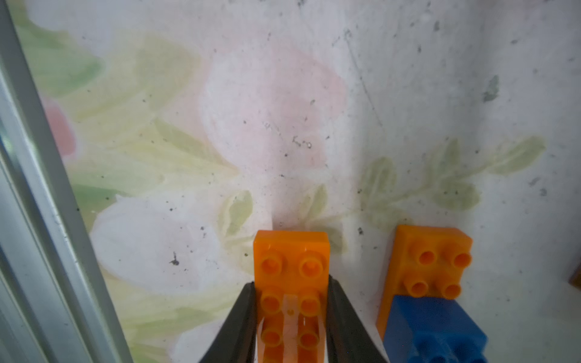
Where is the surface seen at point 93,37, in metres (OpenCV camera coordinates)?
(-0.082, -0.055, 0.086)

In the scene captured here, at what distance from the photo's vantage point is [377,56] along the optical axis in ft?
0.281

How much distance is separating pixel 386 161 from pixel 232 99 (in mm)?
76

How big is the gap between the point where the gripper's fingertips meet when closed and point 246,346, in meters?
0.027

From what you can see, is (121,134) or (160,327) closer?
(121,134)

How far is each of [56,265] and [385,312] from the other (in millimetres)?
186

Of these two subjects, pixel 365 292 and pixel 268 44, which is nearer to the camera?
pixel 268 44

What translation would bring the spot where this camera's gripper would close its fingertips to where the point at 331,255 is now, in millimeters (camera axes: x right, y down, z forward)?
(23, -11, 15)

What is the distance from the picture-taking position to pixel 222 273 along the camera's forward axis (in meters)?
0.115

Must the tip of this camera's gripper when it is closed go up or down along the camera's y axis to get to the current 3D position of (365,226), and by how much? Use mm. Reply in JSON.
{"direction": "up", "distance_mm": 27}

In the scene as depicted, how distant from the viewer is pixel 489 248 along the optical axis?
0.107 metres

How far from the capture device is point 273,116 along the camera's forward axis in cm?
9.3

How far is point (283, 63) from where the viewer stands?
87 millimetres

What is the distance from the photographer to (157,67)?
8.8 centimetres

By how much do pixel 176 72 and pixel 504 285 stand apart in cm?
19.7

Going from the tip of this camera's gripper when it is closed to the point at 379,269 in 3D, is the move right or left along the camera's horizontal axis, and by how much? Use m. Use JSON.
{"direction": "right", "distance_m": 0.050}

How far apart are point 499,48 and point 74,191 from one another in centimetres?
20.6

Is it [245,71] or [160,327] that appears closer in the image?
[245,71]

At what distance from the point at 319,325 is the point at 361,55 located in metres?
0.109

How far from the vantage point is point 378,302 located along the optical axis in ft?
0.384

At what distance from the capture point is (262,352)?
0.300 ft

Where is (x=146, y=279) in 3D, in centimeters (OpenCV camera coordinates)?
(-8.1, 5.4, 11.7)

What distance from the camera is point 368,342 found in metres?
0.062

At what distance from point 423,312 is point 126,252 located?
15.5 cm

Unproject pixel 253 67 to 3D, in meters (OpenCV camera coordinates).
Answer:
(-0.015, -0.044, 0.088)
